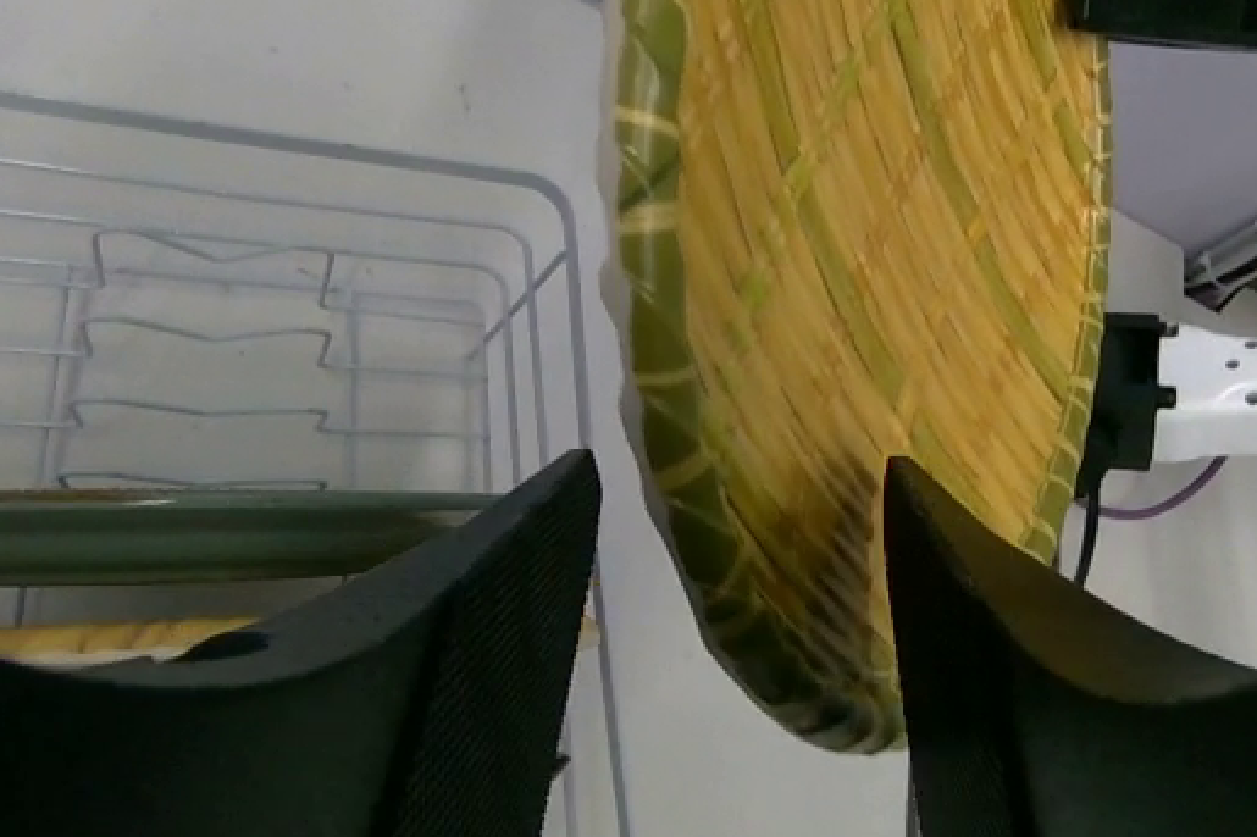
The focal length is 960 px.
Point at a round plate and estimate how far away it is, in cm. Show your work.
Location: (57, 535)
Edges: (244, 491), (244, 579)
Span in the image = 579 - 491 = 88 px
True span ≈ 2.0 cm
Distance = focal length × true span / span in the image = 960 × 2.0 / 88 = 21.8 cm
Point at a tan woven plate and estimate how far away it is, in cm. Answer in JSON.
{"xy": [860, 118], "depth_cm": 15.4}
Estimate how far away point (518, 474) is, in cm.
47.2
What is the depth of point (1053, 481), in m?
0.208
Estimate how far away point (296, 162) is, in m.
0.482
